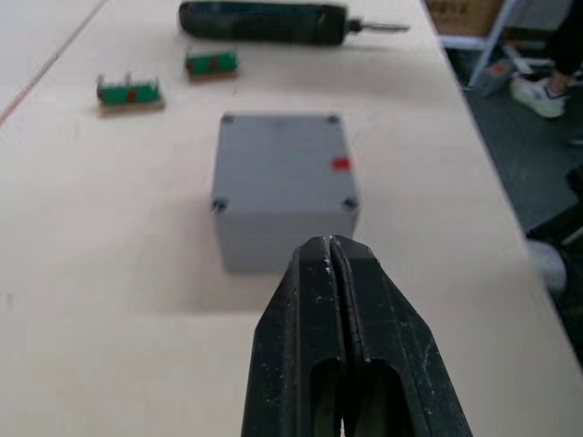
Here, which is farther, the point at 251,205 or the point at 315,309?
the point at 251,205

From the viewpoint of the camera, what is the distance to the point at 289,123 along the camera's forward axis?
210mm

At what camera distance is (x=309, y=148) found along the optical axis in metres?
0.198

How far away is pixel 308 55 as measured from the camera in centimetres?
36.3

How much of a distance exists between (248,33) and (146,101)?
0.424ft

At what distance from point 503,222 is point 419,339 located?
0.702ft

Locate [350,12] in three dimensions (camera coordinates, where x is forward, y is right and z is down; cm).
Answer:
(42.6, 6.9, -24.4)

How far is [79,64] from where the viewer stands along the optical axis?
1.099ft

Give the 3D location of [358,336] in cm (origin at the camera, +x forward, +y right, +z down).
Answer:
(6.1, 1.1, 2.0)

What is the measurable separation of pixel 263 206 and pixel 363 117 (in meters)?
0.172

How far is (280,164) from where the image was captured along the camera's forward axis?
0.189m

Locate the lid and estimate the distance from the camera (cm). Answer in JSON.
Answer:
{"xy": [280, 163], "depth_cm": 19.0}

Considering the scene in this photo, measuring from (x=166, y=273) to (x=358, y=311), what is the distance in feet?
0.534

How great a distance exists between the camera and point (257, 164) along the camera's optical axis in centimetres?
18.9

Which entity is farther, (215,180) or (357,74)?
(357,74)

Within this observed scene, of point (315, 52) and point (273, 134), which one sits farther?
point (315, 52)

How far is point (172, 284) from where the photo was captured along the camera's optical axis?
0.657ft

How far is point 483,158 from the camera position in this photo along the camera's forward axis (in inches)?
11.07
